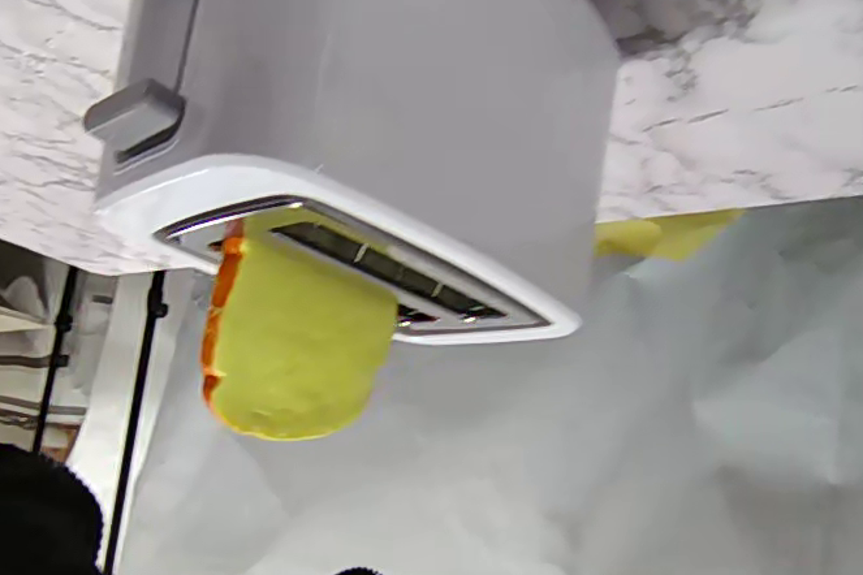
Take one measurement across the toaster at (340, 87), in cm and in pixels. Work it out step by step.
Real size ≈ 21.4 cm
Edge pixels: (121, 58), (608, 123)
Apparent size = √((608 − 121)² + (123 − 58)²) = 491 px
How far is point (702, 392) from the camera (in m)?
0.860
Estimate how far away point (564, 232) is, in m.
0.314
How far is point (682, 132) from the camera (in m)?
0.464
